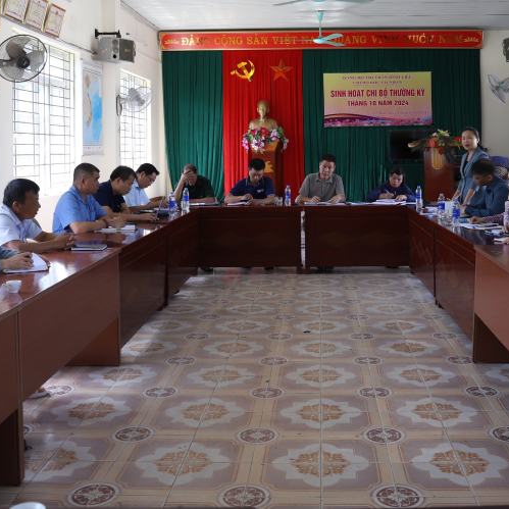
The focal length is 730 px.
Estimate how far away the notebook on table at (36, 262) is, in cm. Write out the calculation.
Opposite edges: (3, 271), (50, 267)
True size ≈ 21.0 cm
Apparent size = √((50 − 3)² + (271 − 267)²) = 47 px
Distance = focal length × true size / apparent size = 730 × 21.0 / 47 = 326.2 cm
